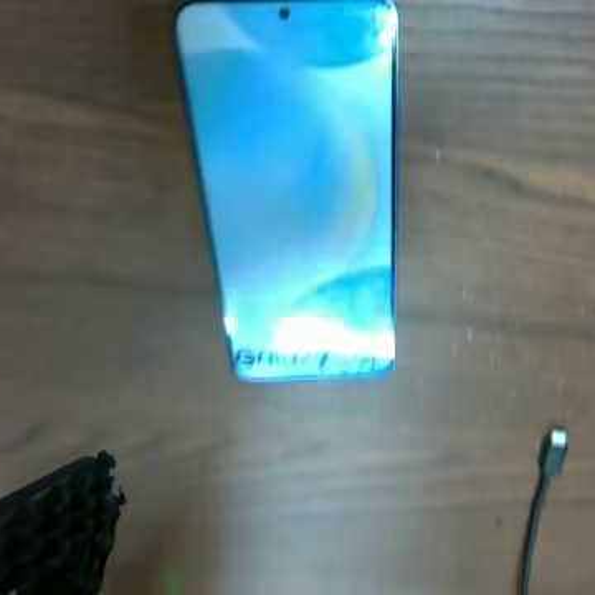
In gripper-forward terms, how far away is the phone from the tips?
(A) 0.060m
(B) 0.130m
B
Estimate the left/right move needed to align the gripper with the phone.
(A) 0.030m left
(B) 0.030m right
A
What's the planar correction from the current tool axis to the charger?
(A) 0.100m left, 0.176m down
(B) 0.100m left, 0.176m up
(C) 0.100m right, 0.176m down
(D) 0.100m right, 0.176m up
C
tell me up or down in the wrist image to point at the phone
(A) down
(B) up
B
